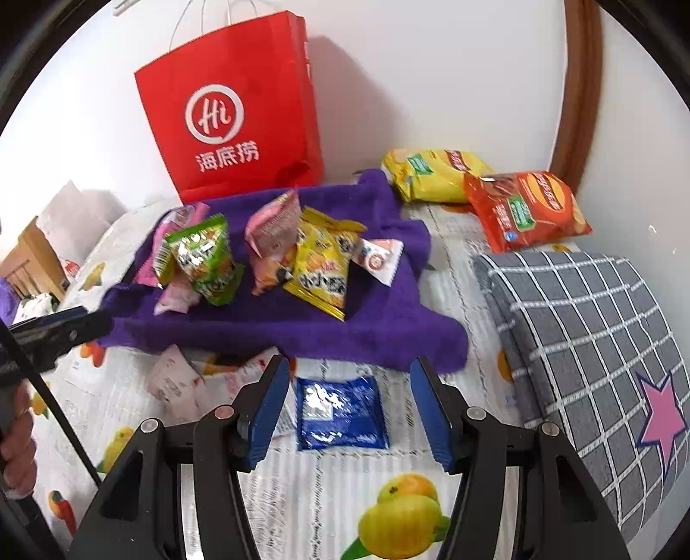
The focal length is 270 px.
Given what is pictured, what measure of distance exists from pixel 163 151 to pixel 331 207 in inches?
10.78

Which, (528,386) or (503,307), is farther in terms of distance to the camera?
(503,307)

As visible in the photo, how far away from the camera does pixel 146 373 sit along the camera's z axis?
0.195 m

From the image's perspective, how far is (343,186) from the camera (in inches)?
12.32

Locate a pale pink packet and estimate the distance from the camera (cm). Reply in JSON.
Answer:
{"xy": [172, 383], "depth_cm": 17.4}

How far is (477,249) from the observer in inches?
10.84

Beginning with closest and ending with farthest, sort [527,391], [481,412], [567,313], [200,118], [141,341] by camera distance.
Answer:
[481,412], [527,391], [567,313], [141,341], [200,118]

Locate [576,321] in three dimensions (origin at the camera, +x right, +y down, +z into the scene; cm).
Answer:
(20.6, 2.6, 17.4)

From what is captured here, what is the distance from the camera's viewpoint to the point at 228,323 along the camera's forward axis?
0.615ft

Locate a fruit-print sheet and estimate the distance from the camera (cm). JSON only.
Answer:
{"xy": [302, 487], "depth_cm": 14.1}

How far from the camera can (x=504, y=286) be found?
19.8 centimetres

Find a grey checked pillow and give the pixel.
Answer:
[596,344]

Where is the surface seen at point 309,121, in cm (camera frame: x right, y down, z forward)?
(-5.5, -23.5, 30.4)

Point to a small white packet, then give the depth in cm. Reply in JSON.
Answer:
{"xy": [379, 258], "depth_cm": 23.0}

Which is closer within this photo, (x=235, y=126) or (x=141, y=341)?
(x=141, y=341)

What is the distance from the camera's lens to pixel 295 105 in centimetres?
25.2

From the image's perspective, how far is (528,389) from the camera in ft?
0.515

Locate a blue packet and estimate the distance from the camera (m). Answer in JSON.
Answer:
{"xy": [340, 412], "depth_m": 0.163}

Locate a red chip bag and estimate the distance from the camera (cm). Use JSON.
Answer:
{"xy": [521, 210], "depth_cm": 25.5}

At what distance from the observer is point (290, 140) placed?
288 mm

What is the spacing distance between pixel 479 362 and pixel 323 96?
1.379 feet

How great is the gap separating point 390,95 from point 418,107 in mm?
51

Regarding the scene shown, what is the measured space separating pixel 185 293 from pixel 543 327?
1.075ft
